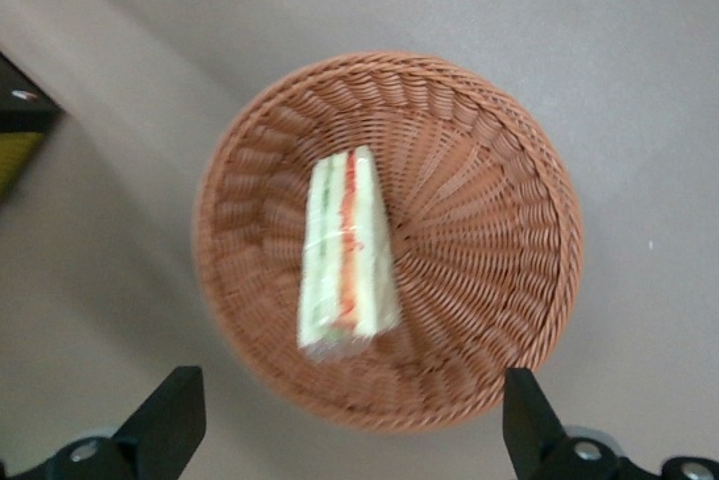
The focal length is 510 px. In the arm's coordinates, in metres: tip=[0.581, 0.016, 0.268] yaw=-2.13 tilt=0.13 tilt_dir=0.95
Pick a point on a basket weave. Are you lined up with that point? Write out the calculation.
Basket weave: pixel (478, 194)
Where the gripper would land: (420, 226)
Offset right in the picture ≈ 0.045 m
Offset up in the picture ≈ 0.026 m
Picture right, in the arm's axes = (cos(yaw), sin(yaw)) = (cos(-2.13), sin(-2.13)) = (-0.531, -0.848)
Picture up, in the arm's axes = (-sin(yaw), cos(yaw)) = (0.848, -0.531)
Move = offset right × picture right + offset up × picture up = 0.045 × (-0.531, -0.848) + 0.026 × (0.848, -0.531) = (-0.002, -0.052) m
New position = tip + move = (0.581, 0.016) + (-0.002, -0.052) = (0.579, -0.036) m
Length of the move = √((-0.002)² + (-0.052)²) = 0.052 m
Lined up (within 0.02 m)? 0.052 ≥ 0.02, so no
